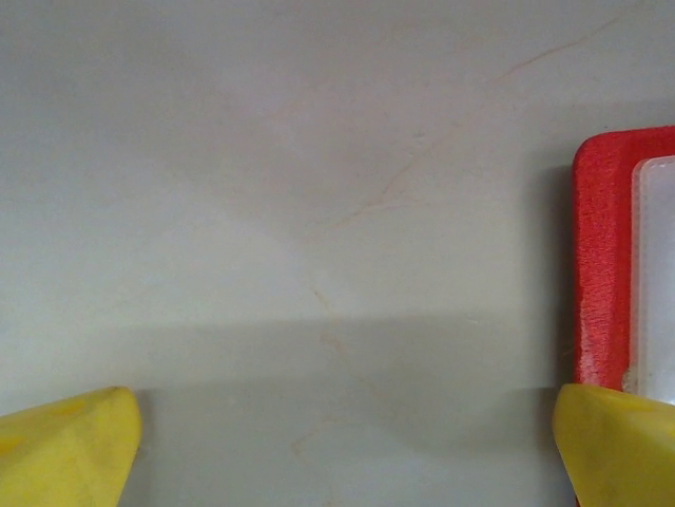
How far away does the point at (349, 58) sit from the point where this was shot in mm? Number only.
89
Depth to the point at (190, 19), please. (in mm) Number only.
88
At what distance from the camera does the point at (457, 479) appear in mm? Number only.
105
